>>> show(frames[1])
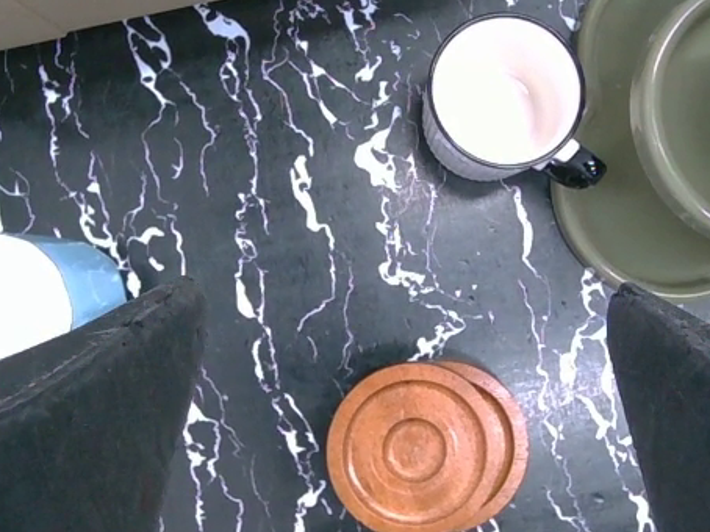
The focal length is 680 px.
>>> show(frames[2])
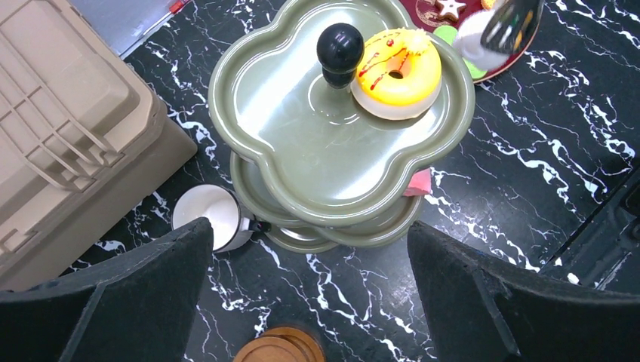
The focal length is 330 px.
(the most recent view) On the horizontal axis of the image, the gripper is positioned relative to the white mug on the right.
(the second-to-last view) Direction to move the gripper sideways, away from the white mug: left.
